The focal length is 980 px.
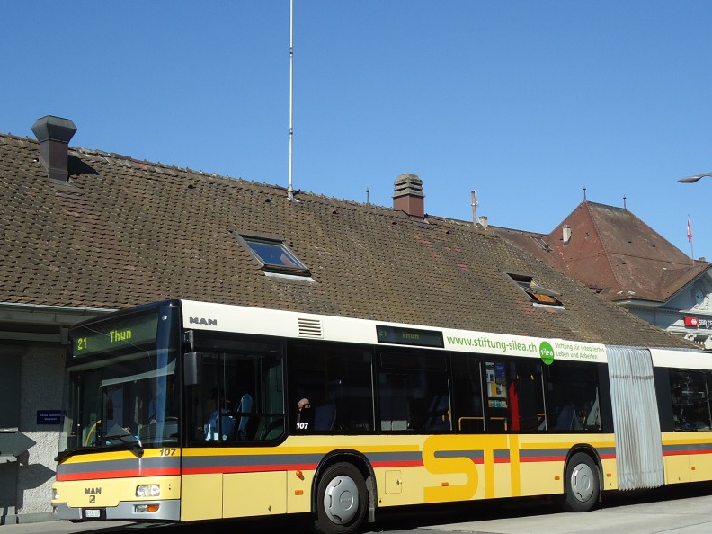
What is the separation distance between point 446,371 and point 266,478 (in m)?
3.74

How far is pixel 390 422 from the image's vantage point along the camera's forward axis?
1381 centimetres

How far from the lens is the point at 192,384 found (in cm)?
1146

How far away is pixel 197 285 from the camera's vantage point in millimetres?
19195

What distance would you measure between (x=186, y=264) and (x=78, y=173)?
3546 millimetres

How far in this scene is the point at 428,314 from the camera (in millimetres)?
23209

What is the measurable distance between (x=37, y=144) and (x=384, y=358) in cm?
1103

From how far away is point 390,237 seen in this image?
2739 cm

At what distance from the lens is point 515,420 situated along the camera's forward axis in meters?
15.6

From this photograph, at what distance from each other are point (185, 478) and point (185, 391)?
100cm

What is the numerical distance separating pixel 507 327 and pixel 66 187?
10.9 metres

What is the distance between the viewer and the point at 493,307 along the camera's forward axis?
83.9ft

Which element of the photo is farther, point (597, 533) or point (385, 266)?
point (385, 266)

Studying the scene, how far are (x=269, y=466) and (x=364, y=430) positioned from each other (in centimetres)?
171

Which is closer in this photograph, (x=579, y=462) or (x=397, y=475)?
(x=397, y=475)

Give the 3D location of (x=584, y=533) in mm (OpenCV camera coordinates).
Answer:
(2988, 3486, 12600)

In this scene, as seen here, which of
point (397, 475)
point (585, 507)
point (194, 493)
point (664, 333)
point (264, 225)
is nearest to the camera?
point (194, 493)

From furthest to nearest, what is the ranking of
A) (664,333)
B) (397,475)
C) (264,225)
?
1. (664,333)
2. (264,225)
3. (397,475)

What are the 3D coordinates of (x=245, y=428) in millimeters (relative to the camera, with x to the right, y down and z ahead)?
(-1350, 1986, 12151)

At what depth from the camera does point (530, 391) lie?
52.5ft

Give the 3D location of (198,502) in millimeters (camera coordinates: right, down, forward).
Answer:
(-1823, 2734, 11449)

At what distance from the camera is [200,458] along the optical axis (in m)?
11.6

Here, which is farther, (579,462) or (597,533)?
(579,462)
